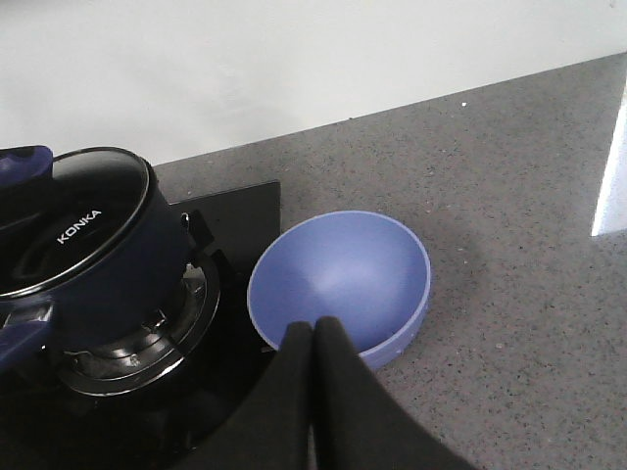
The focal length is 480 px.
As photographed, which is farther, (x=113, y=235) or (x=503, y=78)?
(x=503, y=78)

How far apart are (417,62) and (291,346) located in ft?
1.944

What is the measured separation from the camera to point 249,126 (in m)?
0.677

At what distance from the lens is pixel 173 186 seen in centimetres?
66.1

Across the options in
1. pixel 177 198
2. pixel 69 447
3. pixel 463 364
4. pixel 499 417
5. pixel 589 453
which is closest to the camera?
pixel 589 453

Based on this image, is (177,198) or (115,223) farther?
(177,198)

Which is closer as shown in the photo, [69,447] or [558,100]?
[69,447]

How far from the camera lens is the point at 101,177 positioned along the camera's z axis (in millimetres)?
423

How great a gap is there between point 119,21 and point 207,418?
45.0cm

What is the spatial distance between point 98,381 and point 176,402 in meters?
0.083

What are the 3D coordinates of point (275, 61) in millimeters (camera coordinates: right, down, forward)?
(-53, -207, 609)

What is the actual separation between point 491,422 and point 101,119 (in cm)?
58.8

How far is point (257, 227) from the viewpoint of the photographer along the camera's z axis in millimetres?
556

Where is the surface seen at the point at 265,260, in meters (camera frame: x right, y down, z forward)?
(-0.046, 0.032, 0.421)

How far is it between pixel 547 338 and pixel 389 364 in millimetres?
126

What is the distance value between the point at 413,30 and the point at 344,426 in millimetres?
599

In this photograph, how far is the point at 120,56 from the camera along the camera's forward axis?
591mm

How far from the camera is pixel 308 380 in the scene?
0.287 feet

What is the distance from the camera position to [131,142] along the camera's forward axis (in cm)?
68.1

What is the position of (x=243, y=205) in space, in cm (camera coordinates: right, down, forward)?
(-9.1, -2.4, 58.9)

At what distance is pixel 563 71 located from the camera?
0.625 meters

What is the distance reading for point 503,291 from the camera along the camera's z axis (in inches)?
16.62

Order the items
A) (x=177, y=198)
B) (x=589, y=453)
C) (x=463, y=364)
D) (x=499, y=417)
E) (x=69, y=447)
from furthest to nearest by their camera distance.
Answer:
(x=177, y=198), (x=69, y=447), (x=463, y=364), (x=499, y=417), (x=589, y=453)
